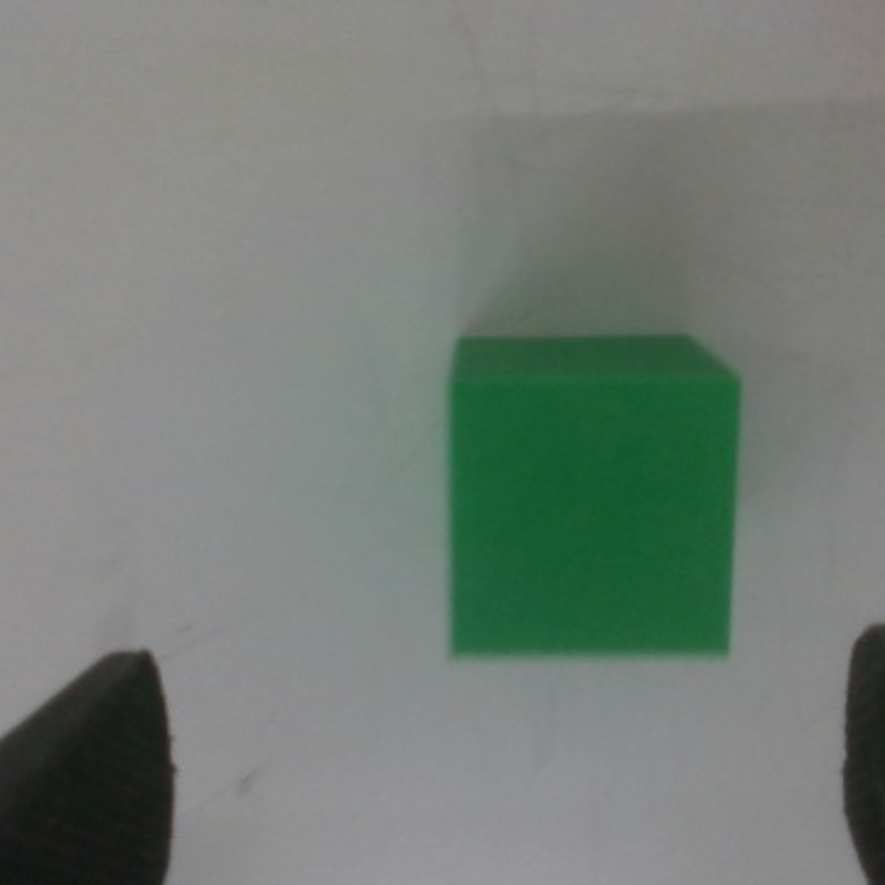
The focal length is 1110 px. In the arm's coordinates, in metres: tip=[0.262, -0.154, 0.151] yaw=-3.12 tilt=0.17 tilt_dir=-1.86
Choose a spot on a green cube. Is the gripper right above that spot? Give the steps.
Green cube: pixel (591, 497)
Spot straight below the gripper: (486, 544)
Error right in the picture ≈ 0.017 m
Error up in the picture ≈ 0.008 m
Picture right, in the arm's axes = (cos(yaw), sin(yaw)) = (cos(-3.12), sin(-3.12)) = (-1.000, -0.022)
Picture up, in the arm's axes = (-sin(yaw), cos(yaw)) = (0.022, -1.000)
Move = error right × picture right + error up × picture up = 0.017 × (-1.000, -0.022) + 0.008 × (0.022, -1.000) = (-0.017, -0.008) m
Target = tip + move = (0.262, -0.154) + (-0.017, -0.008) = (0.245, -0.162) m
Length of the move = √((-0.017)² + (-0.008)²) = 0.019 m
Lined up (within 0.02 m)? 0.019 < 0.02, so yes
